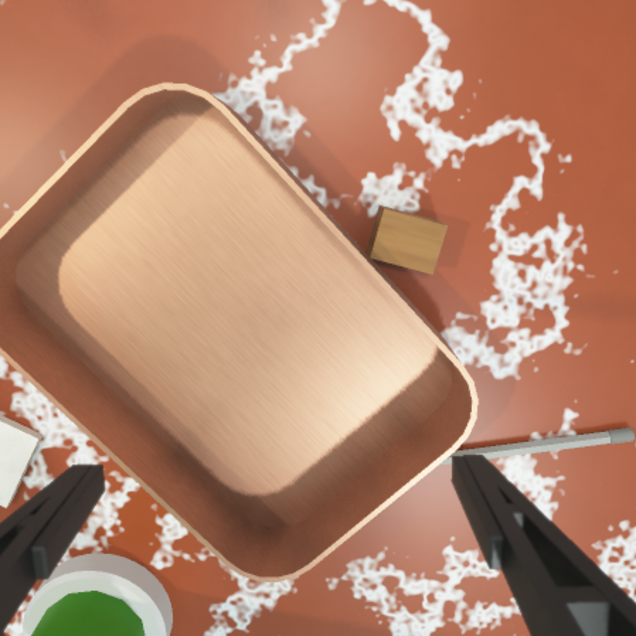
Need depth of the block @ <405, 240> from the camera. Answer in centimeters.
31.9 cm.
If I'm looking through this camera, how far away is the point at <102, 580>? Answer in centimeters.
37.9 cm.
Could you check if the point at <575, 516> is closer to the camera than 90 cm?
Yes.
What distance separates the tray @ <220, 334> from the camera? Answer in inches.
14.1 in.
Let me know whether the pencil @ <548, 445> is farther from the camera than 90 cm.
No.
